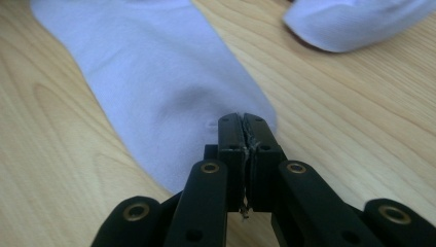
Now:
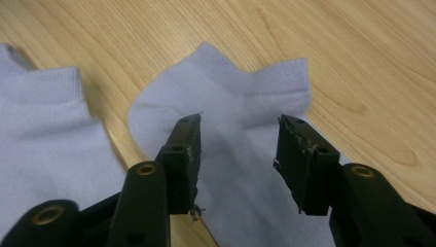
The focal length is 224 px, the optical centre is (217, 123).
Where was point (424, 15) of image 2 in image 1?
out of view
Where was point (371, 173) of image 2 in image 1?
on the gripper
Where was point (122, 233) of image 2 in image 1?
on the gripper
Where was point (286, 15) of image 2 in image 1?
out of view
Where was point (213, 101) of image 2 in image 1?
out of view
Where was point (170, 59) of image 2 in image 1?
out of view
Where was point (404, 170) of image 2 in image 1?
out of view
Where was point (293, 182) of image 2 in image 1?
on the gripper
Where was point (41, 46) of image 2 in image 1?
out of view
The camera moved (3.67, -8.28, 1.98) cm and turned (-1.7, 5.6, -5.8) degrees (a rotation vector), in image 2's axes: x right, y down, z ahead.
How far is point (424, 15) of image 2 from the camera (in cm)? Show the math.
In image 1: out of view, so can't triangulate
Estimated depth ≈ 17.3 cm
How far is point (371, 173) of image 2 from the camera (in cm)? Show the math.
In image 1: it moves with the camera, so can't triangulate
Estimated depth ≈ 6.5 cm
